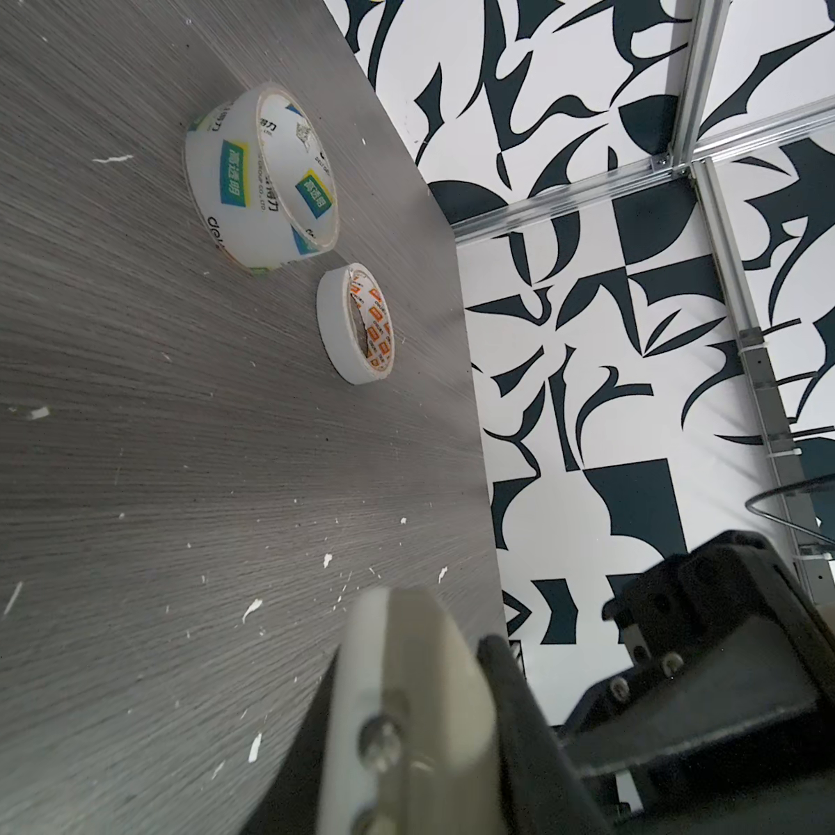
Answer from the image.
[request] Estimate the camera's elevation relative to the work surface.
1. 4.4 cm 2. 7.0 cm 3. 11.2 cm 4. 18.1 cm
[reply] 4. 18.1 cm
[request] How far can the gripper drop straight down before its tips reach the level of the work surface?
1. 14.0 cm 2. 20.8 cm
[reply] 1. 14.0 cm
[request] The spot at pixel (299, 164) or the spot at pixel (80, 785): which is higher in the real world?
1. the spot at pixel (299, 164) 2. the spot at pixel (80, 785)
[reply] 1. the spot at pixel (299, 164)
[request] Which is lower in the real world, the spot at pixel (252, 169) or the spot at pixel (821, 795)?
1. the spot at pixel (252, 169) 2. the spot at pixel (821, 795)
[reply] 1. the spot at pixel (252, 169)
